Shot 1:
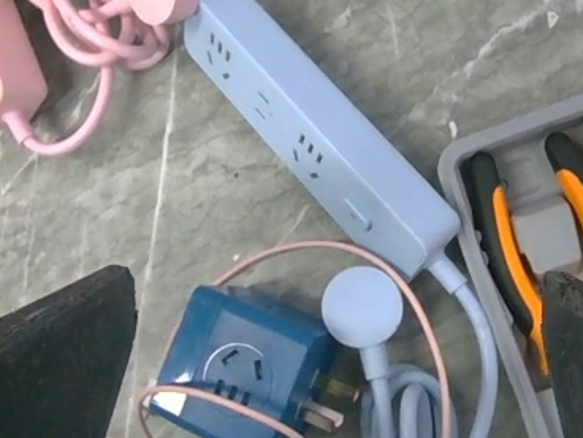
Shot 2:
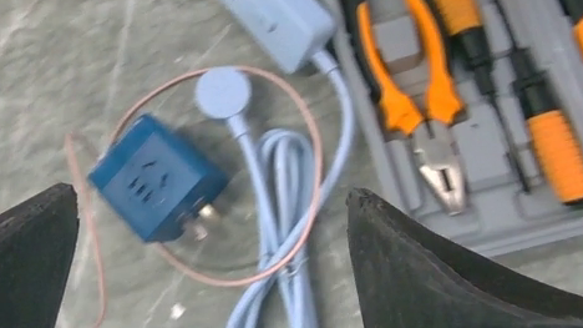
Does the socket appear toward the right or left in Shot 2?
left

